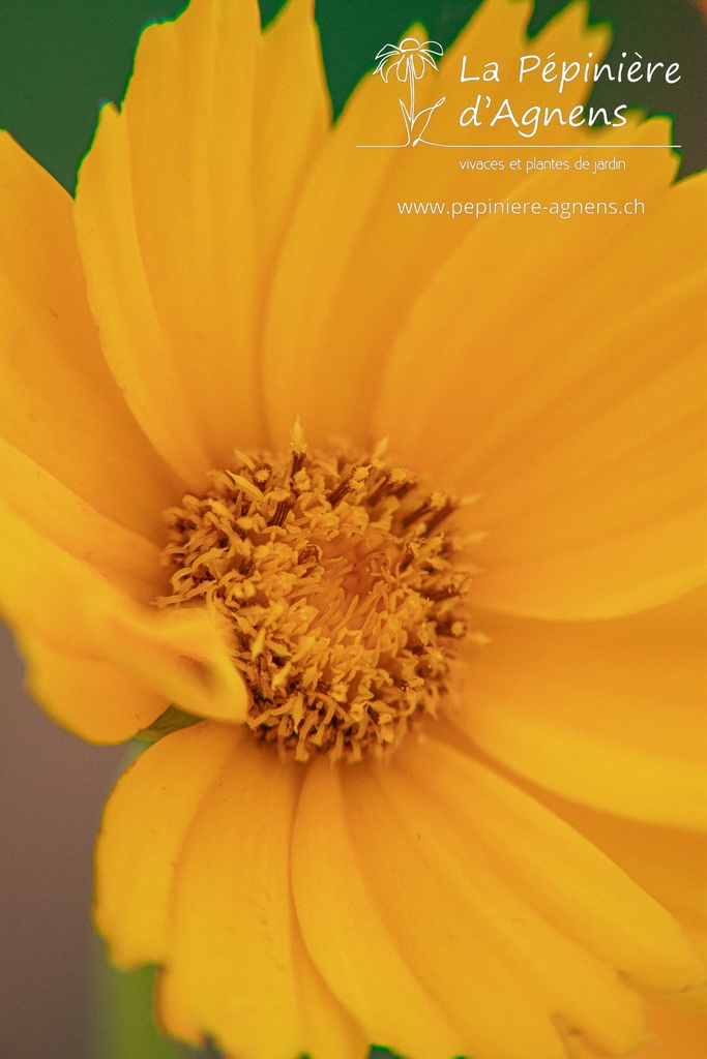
How wide is the disc floret where the fingers would close on it? -> 1.5 centimetres
